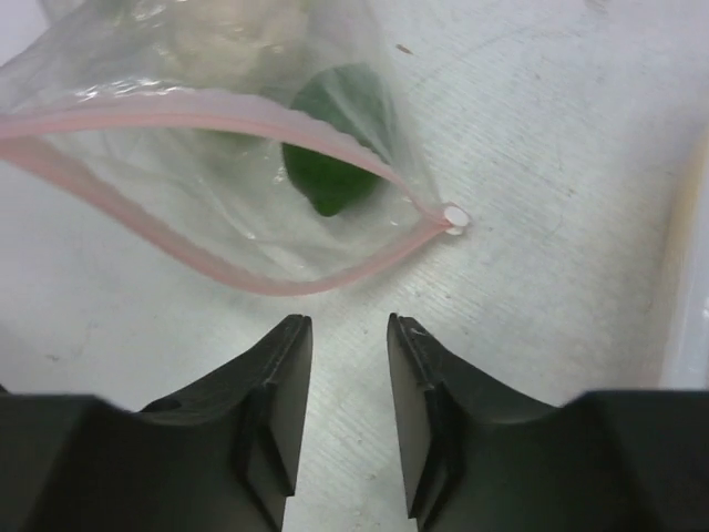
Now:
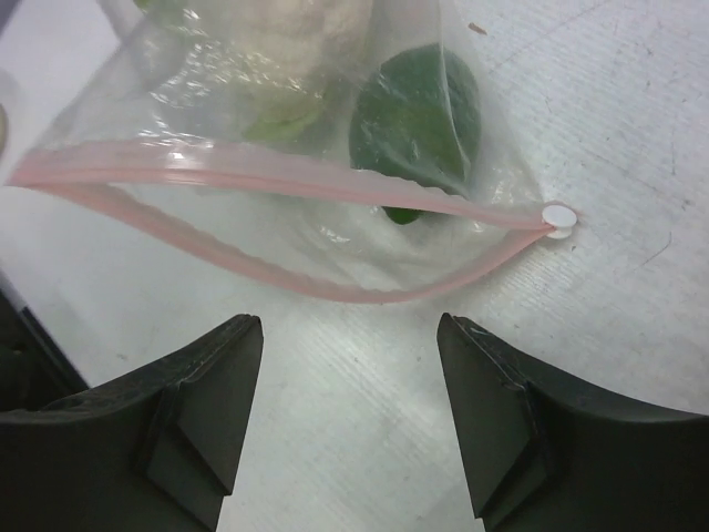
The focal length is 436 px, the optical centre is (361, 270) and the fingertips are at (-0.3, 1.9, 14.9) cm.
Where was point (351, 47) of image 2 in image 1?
[286, 56]
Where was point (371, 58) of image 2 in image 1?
[303, 69]
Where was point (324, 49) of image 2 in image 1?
[261, 55]
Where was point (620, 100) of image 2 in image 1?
[518, 111]
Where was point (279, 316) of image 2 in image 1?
[217, 315]
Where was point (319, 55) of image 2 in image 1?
[257, 60]
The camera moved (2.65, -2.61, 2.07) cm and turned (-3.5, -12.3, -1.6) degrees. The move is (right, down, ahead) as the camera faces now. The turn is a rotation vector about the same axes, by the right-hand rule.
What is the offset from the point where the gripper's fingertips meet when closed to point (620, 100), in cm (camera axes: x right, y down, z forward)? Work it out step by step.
Same point in image 1: (518, 111)
Lens distortion: small
Without the rotation = (518, 111) rotated by (3.5, 12.3, 1.6) degrees = (646, 66)
Parallax in y = 66 − 100 = -34 px
Pixels from centre = 66 − 270 = -204 px
Depth = (focal length × move down − pixels from centre × move ahead) / parallax = (436 × (-2.61) − (-204) × 2.07) / (-34) = (-1137.96 − (-422.28)) / (-34) = -715.68 / (-34) = 21.0 cm
Right of the camera ≈ 12.6 cm
Down from the camera ≈ -8.4 cm
Offset = (right, down, depth) − fingertips = (12.6, -8.4, 21.0) − (-0.3, 1.9, 14.9) = (12.9, -10.3, 6.1) cm
Is that point where the fingertips would close? no
